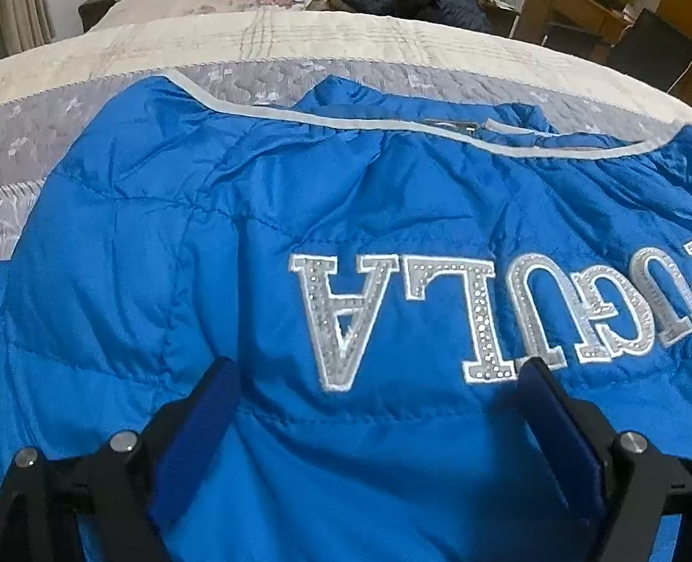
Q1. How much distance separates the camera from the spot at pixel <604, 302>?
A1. 0.128 meters

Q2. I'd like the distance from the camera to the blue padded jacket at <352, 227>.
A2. 0.143 meters

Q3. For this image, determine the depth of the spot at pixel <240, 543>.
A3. 0.083 meters

